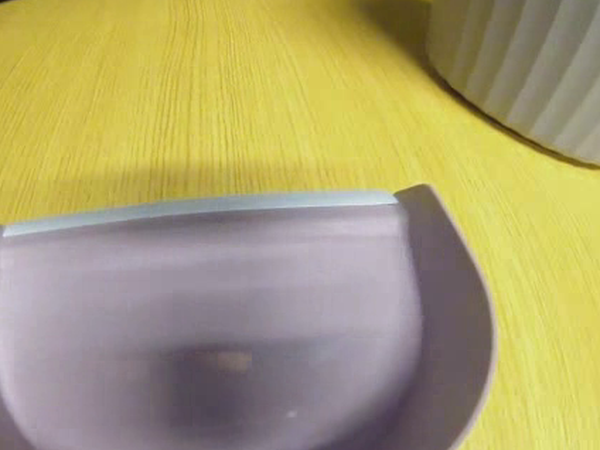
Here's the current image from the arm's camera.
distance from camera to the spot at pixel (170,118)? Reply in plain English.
About 244 mm.
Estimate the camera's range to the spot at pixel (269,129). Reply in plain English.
Depth: 248 mm.
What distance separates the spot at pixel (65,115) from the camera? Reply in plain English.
237 mm or so.
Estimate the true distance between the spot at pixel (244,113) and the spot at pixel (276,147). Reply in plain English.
That's roughly 35 mm.
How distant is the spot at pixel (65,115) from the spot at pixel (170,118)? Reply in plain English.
Approximately 63 mm.
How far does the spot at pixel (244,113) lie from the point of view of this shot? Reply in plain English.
That's 254 mm.
